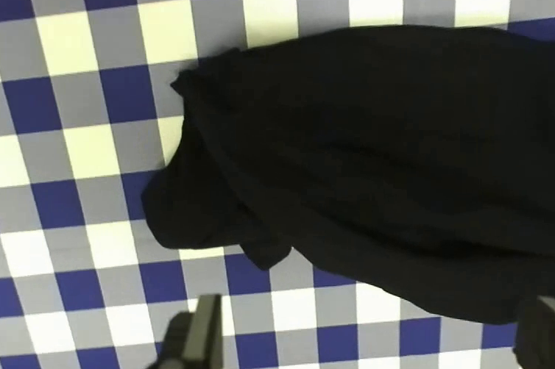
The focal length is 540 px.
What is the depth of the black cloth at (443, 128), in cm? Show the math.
Physical size ≈ 22.5 cm
Opposite edges: (436, 312), (447, 29)
Size in pixels = √((447 − 436)² + (312 − 29)²) = 283 px
Depth = focal length × physical size ÷ size in pixels = 540 × 22.5 ÷ 283 = 42.9 cm
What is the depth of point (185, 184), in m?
0.44
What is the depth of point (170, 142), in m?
0.46
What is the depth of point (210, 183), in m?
0.43
